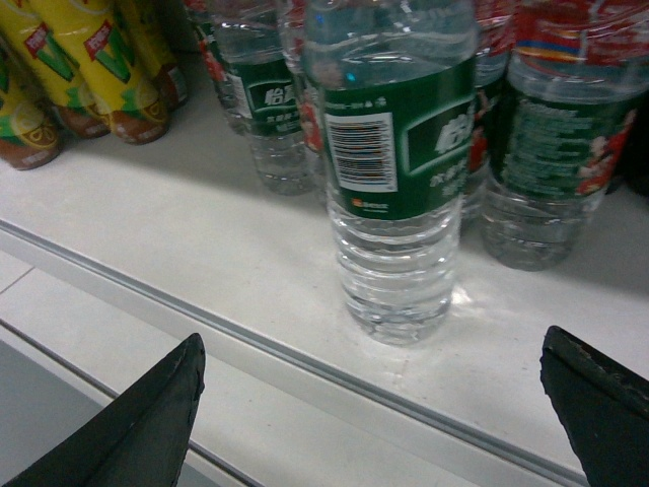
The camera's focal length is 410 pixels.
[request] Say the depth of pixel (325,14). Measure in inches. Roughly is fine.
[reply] About 5 in
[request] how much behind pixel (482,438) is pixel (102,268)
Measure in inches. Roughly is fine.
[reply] About 5 in
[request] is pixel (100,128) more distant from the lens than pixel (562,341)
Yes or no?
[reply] Yes
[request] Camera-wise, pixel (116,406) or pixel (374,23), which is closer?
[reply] Pixel (116,406)
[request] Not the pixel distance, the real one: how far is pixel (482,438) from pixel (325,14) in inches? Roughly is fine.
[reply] About 8 in
